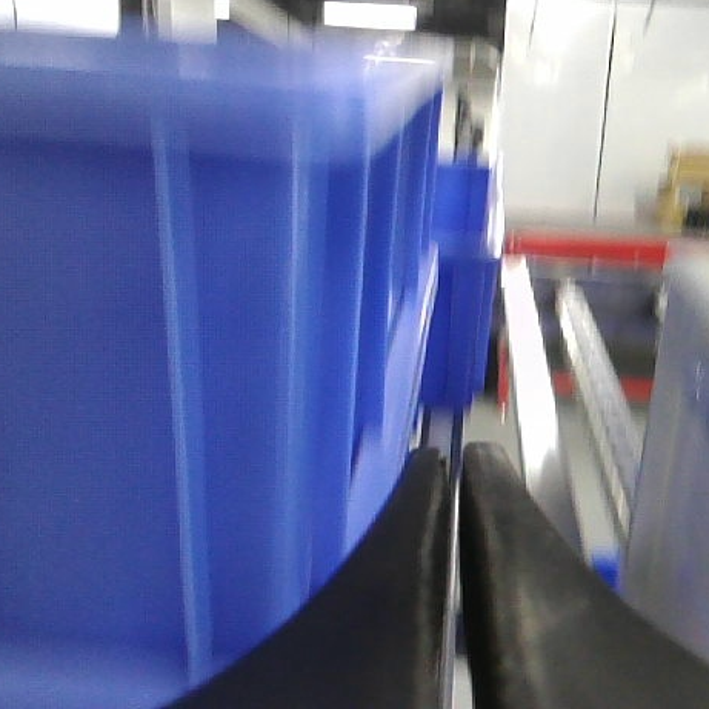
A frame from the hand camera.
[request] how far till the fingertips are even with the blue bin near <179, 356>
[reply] 2.6 inches
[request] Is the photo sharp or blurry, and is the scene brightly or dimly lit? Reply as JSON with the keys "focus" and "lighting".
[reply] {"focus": "blurry", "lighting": "bright"}
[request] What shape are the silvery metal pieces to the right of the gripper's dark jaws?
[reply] They are long, straight bars.
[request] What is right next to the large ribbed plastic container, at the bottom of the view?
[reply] The gripper's dark jaws
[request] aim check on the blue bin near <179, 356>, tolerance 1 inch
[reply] No
